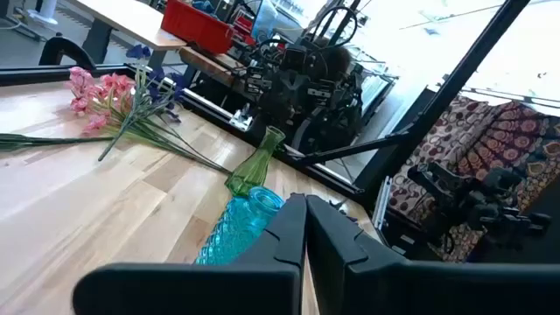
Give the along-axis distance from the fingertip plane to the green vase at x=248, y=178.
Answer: 34.6 centimeters
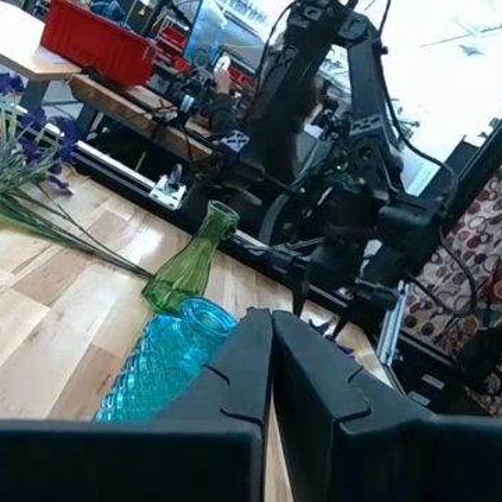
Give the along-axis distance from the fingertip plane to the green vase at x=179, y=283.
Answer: 34.6 centimeters
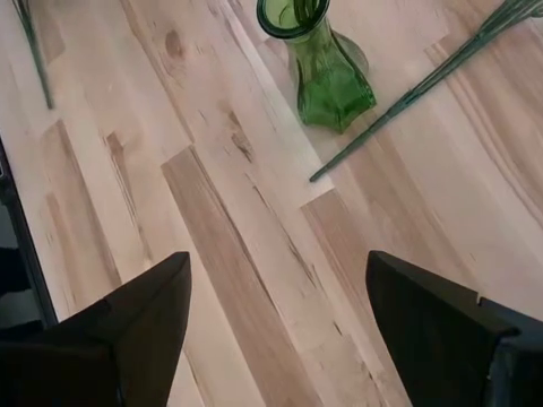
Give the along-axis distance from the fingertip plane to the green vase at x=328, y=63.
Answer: 15.0 centimeters
